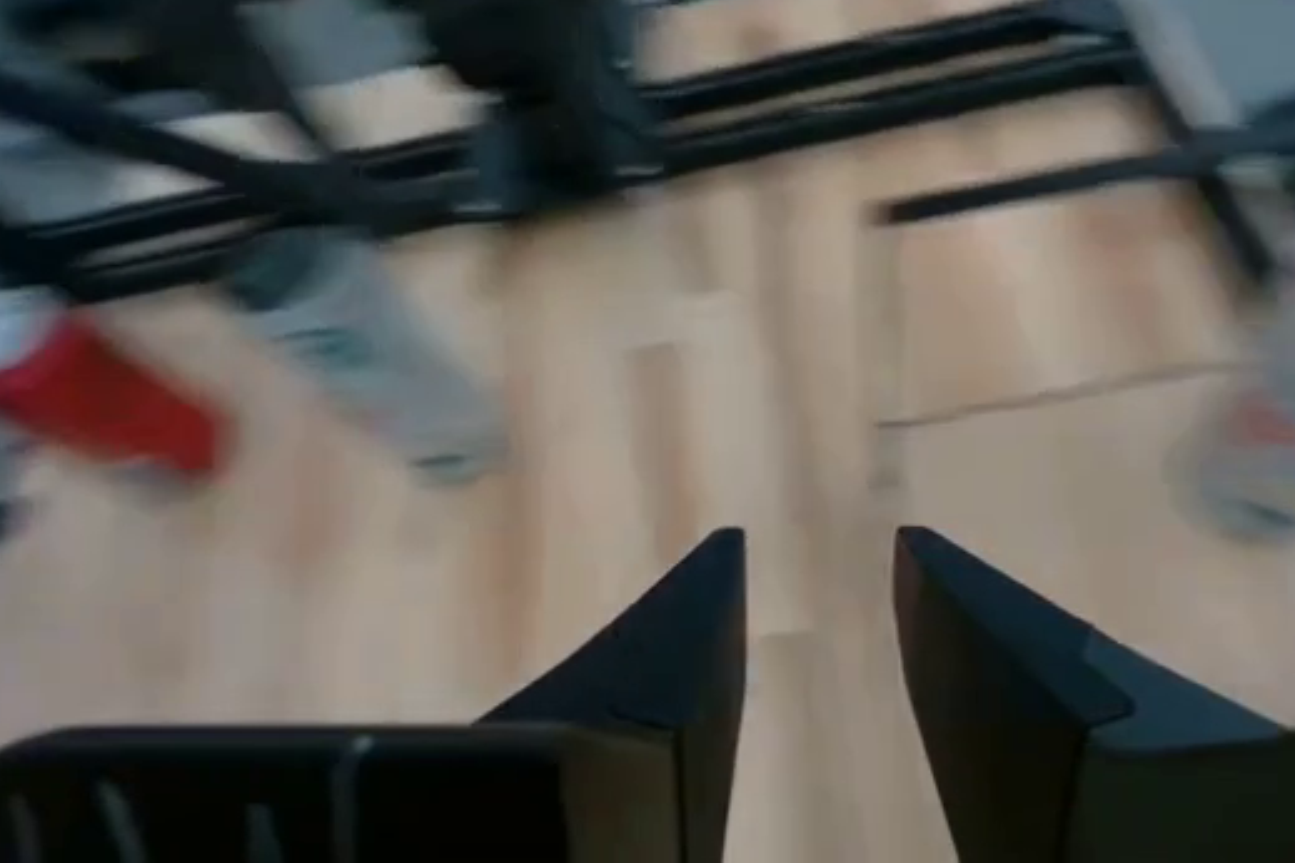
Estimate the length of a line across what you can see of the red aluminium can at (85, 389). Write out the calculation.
Physical size ≈ 5.7 cm
Opposite edges: (55, 443), (111, 343)
Size in pixels = √((111 - 55)² + (443 - 343)²) = 115 px
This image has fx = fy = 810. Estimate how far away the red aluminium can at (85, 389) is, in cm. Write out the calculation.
Depth = focal length · physical size / size in pixels = 810 · 5.7 / 115 = 40.1 cm
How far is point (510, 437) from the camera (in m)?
0.453
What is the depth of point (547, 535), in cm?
41.7
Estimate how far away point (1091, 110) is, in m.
0.512
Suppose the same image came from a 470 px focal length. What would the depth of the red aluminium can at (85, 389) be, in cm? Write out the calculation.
Depth = focal length · physical size / size in pixels = 470 · 5.7 / 115 = 23.3 cm
